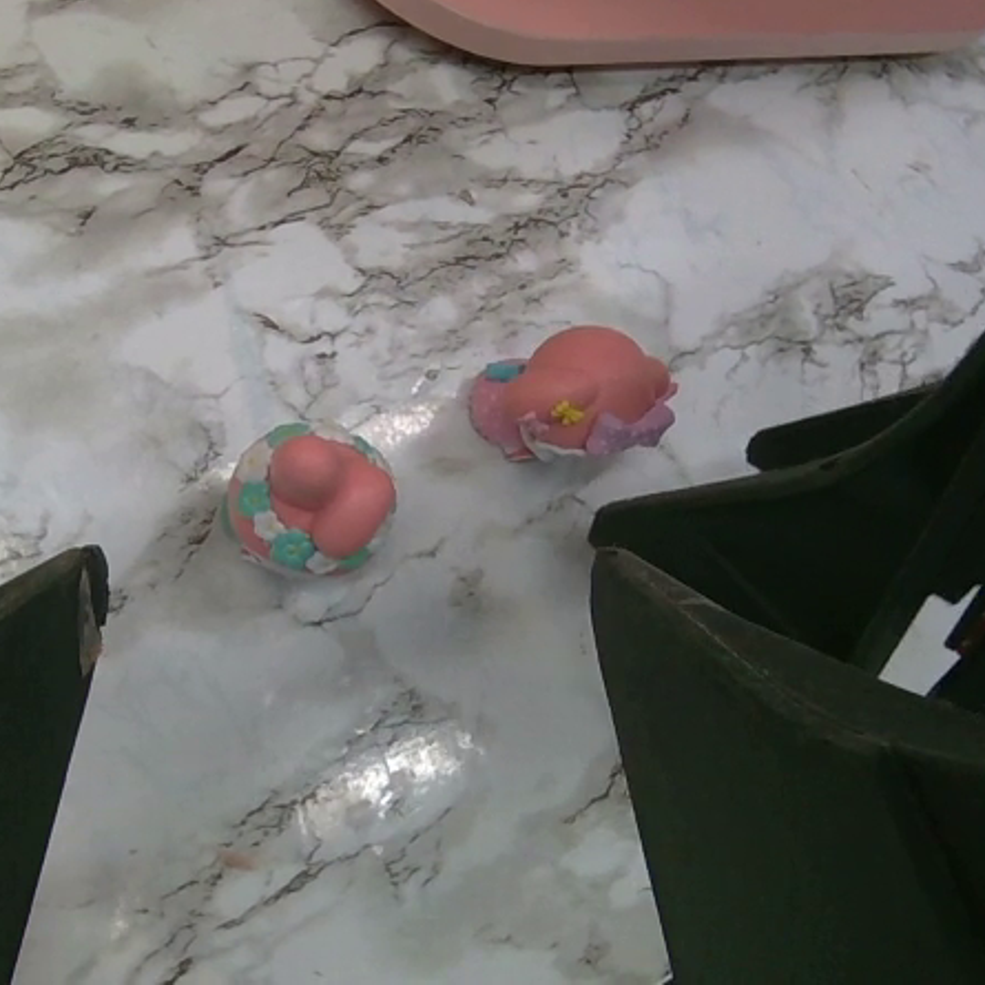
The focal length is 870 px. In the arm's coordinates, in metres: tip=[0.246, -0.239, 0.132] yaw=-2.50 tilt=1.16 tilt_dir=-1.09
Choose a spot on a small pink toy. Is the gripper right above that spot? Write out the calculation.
Small pink toy: at (589, 392)
Going straight down, the gripper lands at: (222, 621)
Error right in the picture: about 0.088 m
Error up in the picture: about 0.061 m
Picture right, in the arm's axes = (cos(yaw), sin(yaw)) = (cos(-2.50), sin(-2.50)) = (-0.801, -0.598)
Picture up, in the arm's axes = (-sin(yaw), cos(yaw)) = (0.598, -0.801)
Move = error right * picture right + error up * picture up = 0.088 * (-0.801, -0.598) + 0.061 * (0.598, -0.801) = (-0.034, -0.101) m
Goal = tip + move = (0.246, -0.239) + (-0.034, -0.101) = (0.212, -0.340) m
Distance to move = sqrt((-0.034)^2 + (-0.101)^2) = 0.107 m
Lined up (within 0.02 m)? 0.107 >= 0.02, so no
